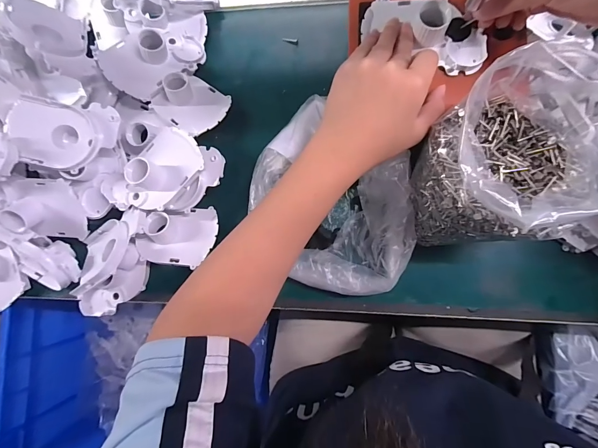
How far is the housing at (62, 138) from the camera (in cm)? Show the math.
Opposite edges: (4, 128), (117, 139)
Actual span ≈ 11.0 cm
Span in the image = √((117 - 4)² + (139 - 128)²) = 114 px
Focal length ≈ 310 px
Depth = focal length · actual span / span in the image = 310 · 11.0 / 114 = 29.9 cm
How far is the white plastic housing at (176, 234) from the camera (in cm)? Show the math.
Opposite edges: (135, 238), (216, 238)
Actual span ≈ 8.5 cm
Span in the image = 216 - 135 = 81 px
Depth = focal length · actual span / span in the image = 310 · 8.5 / 81 = 32.5 cm
